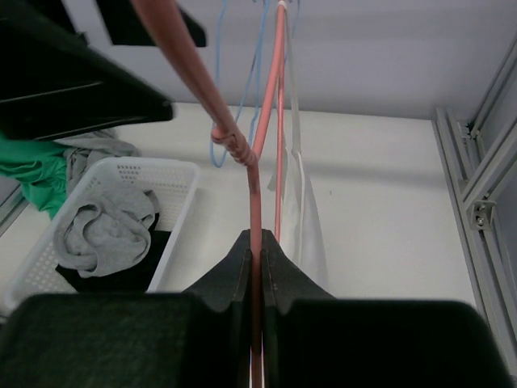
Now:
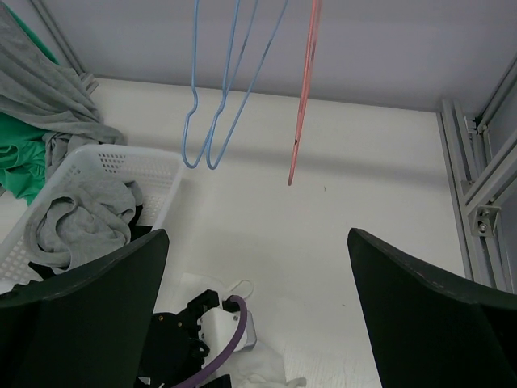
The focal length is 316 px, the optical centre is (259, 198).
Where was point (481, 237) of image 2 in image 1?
[480, 230]
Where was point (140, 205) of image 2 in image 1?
[158, 213]
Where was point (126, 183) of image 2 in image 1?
[145, 192]
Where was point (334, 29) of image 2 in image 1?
[332, 47]
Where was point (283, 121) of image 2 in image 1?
[288, 132]
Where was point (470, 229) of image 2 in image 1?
[469, 223]
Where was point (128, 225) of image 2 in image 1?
[148, 230]
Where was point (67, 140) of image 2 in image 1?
[86, 155]
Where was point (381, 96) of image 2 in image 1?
[379, 107]
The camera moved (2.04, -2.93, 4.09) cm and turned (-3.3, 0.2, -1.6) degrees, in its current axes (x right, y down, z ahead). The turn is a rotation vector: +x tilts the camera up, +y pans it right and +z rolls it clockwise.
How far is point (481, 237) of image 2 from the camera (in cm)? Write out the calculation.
In image 1: (480, 230)
Lens distortion: small
With the camera's turn undone = (480, 230) rotated by (3.3, -0.2, 1.6) degrees = (477, 218)
Shift in y = 218 − 237 = -19 px
Pixels from centre = 218 − 198 = 20 px
Depth = (focal length × move down − pixels from centre × move ahead) / shift = (316 × (-2.93) − 20 × 4.09) / (-19) = (-925.88 − 81.8) / (-19) = -1007.68 / (-19) = 53.0 cm
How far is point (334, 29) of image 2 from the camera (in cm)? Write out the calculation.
In image 1: (332, 47)
Lens distortion: small
With the camera's turn undone = (332, 47) rotated by (3.3, -0.2, 1.6) degrees = (338, 26)
Shift in x = 338 − 334 = 4 px, too small to triangulate
Depth by eye ≈ 70.4 cm
